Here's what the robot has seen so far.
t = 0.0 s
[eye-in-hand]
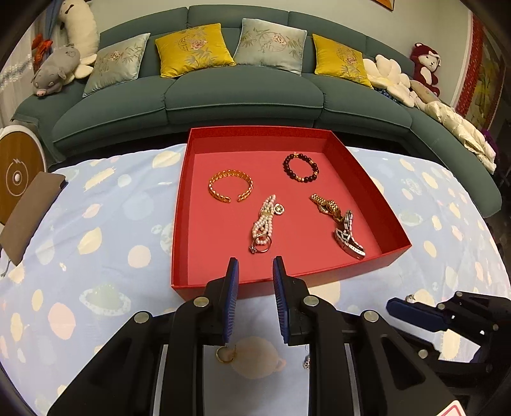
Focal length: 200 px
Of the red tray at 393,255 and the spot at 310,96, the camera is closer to the red tray at 393,255.
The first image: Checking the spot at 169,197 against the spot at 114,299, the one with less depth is the spot at 114,299.
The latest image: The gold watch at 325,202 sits 9.8 inches from the camera.
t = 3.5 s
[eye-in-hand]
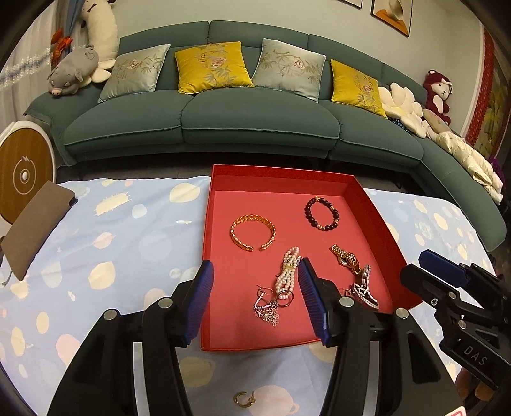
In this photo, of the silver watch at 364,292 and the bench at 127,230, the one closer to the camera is the silver watch.
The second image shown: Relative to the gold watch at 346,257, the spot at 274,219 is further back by 2.0 inches.
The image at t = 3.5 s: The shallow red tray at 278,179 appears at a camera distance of 12.3 inches.
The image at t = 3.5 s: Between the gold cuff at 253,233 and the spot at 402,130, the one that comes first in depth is the gold cuff at 253,233.
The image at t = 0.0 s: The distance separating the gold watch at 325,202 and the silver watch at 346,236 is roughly 2.1 inches.
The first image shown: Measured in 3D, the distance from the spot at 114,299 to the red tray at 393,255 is 11.8 inches.
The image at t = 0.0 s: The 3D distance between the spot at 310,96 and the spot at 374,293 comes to 34.0 inches.
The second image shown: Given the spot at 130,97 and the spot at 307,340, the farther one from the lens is the spot at 130,97.
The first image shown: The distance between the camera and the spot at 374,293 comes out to 7.3 inches.
